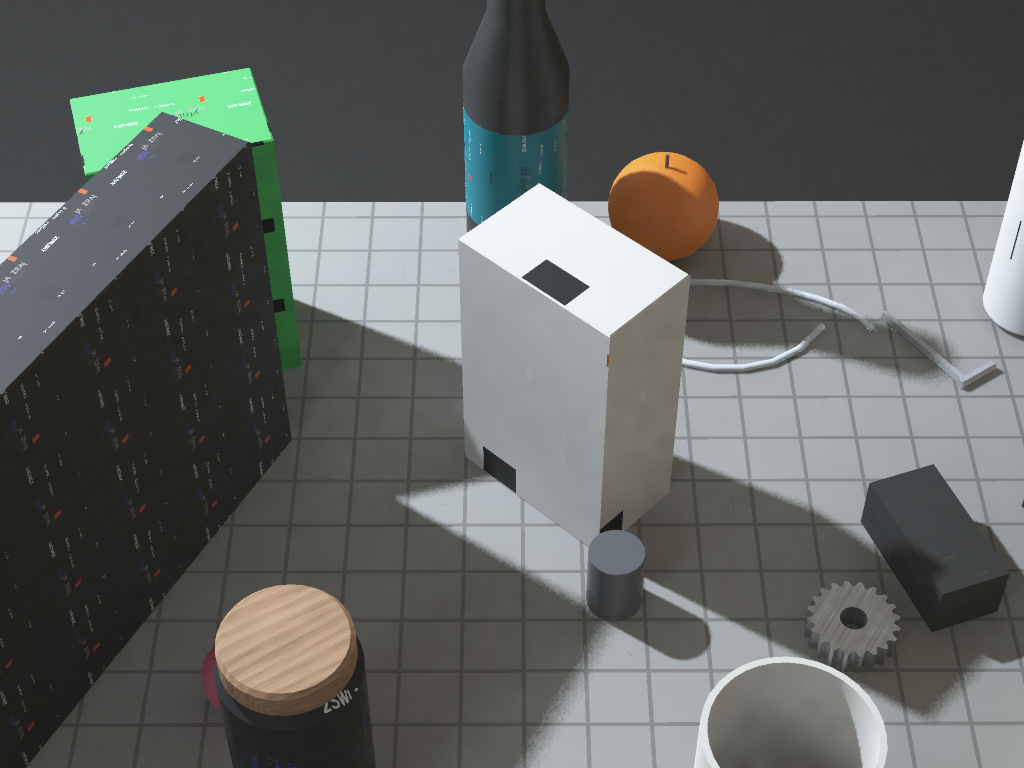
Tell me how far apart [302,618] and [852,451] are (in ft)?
1.24

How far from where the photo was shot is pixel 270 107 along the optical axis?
221.9cm

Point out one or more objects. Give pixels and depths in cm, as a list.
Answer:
- cylinder (615,575): 88.5 cm
- gear (848,640): 88.8 cm

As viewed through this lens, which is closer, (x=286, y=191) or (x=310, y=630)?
(x=310, y=630)

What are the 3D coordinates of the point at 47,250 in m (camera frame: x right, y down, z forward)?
(-0.205, -0.059, 0.791)

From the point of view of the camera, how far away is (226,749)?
0.86 meters

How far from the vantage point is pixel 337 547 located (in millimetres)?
946

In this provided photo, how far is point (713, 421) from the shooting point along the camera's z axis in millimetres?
1008

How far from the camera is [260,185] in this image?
3.065 ft

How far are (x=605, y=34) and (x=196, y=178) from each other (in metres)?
1.56

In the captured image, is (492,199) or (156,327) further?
(492,199)

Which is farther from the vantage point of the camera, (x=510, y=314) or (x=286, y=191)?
(x=286, y=191)

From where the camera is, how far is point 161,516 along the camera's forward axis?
89.0 cm

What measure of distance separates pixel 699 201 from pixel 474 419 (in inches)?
8.20

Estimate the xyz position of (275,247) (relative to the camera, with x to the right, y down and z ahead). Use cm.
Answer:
(-12.8, -7.4, 96.7)

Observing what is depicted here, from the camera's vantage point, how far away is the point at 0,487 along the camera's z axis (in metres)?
0.75

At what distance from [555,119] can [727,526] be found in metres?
0.25

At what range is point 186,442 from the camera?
0.89 metres
